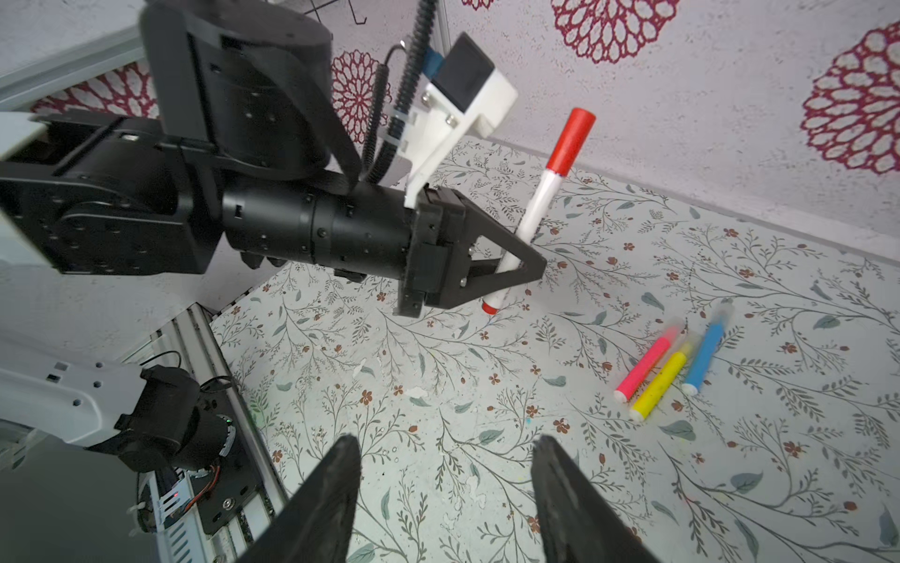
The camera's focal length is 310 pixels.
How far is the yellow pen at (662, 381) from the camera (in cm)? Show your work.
Real span ≈ 13.4 cm
Opposite edges: (633, 420), (698, 334)
Apparent span = √((698 − 633)² + (420 − 334)²) = 108 px
Distance = focal length × real span ÷ apparent span = 310 × 13.4 ÷ 108 = 38.5 cm
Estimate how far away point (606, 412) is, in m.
0.36
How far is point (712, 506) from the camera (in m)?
0.30
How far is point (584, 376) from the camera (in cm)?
39.6
